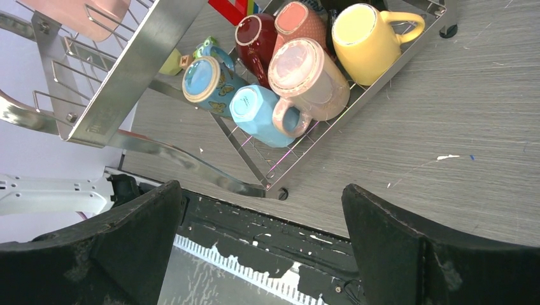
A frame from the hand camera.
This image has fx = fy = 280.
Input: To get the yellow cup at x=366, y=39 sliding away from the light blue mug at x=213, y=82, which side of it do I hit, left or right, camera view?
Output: left
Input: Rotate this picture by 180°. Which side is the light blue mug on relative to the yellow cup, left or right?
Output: right
